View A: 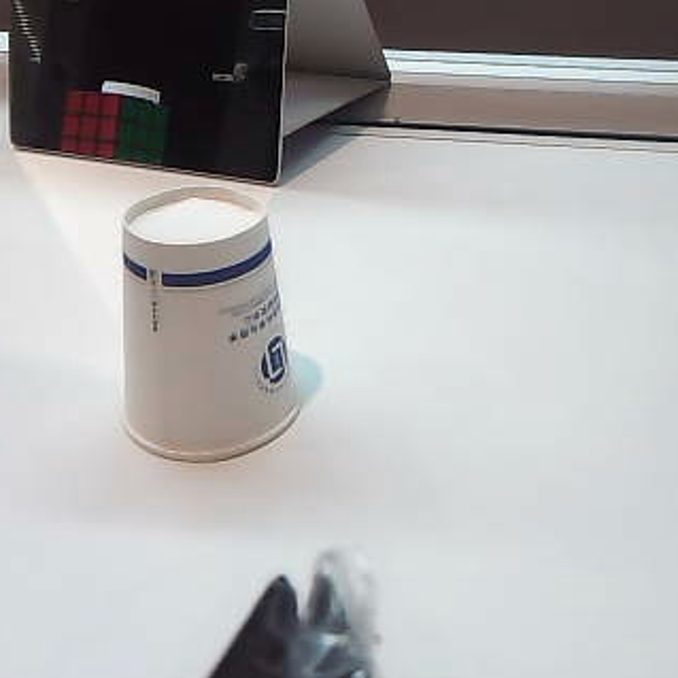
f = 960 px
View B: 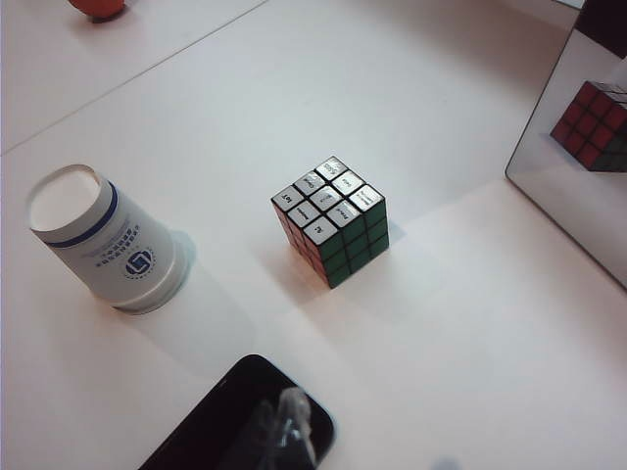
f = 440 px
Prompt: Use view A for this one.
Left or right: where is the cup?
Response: left

